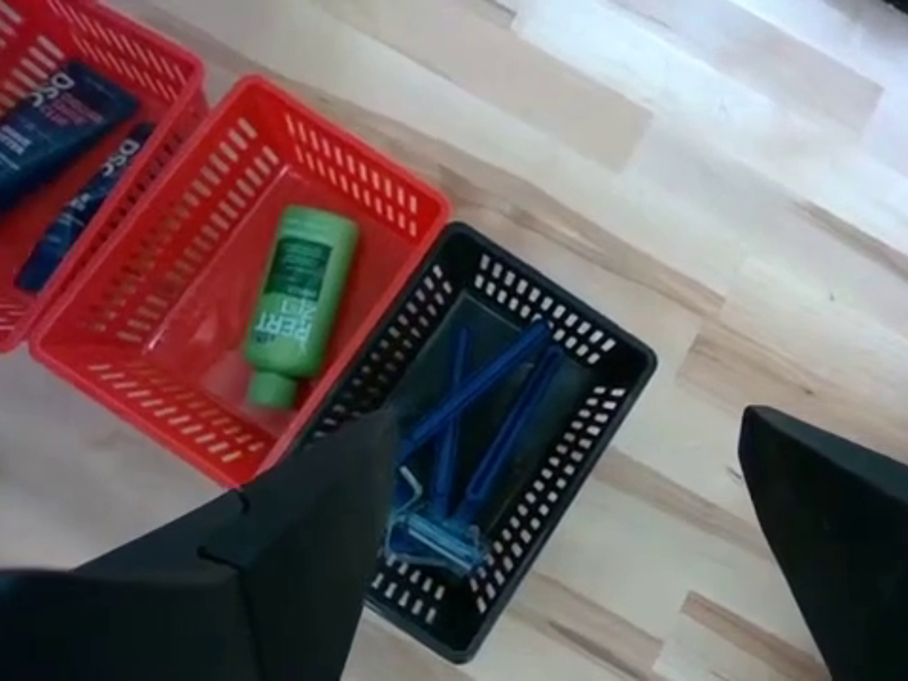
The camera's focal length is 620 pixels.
> how big is the green bottle at (314, 237) lengthwise
about 95 millimetres
> I'd like to know the width of the green bottle at (314, 237).
about 34 millimetres
> Distance from the red basket at (142, 333) to the black basket at (475, 286)?
about 166 millimetres
